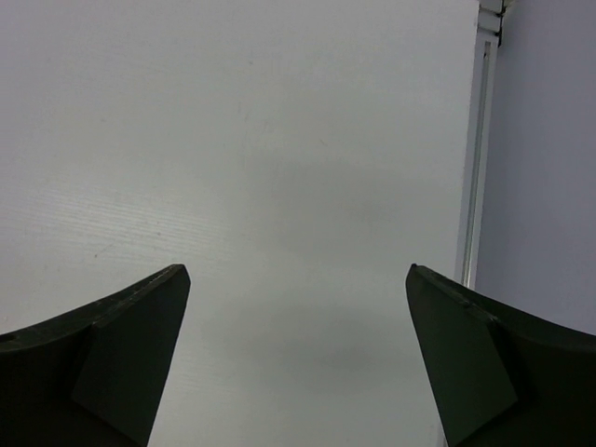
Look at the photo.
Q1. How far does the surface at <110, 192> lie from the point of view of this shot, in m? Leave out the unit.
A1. 0.372

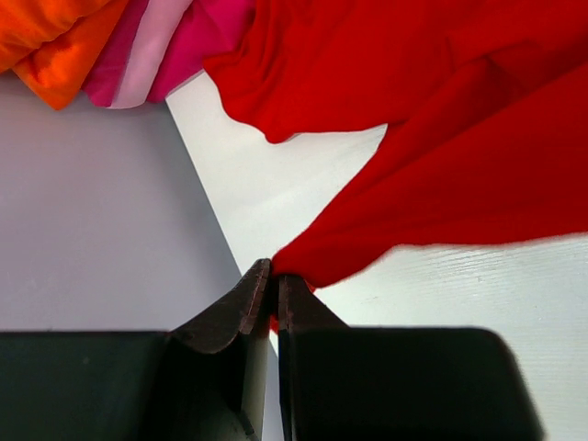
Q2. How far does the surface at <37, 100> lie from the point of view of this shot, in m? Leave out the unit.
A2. 0.287

